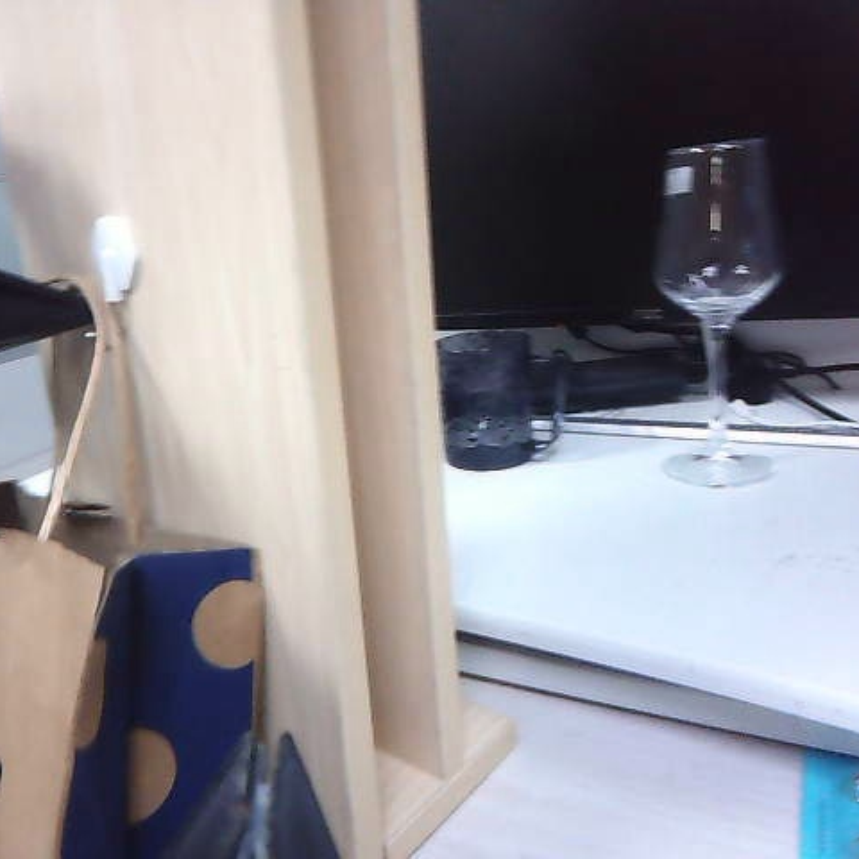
Prompt: How far apart sideways are the gripper tips and the white platform @ (x=757, y=595), and in what direction in inches? Use signs: + is right.
Response: 8.5

Prompt: How far does the TCP still need to travel forward to reach the level of the white platform @ (x=757, y=595) in inches?
Response: 10.1

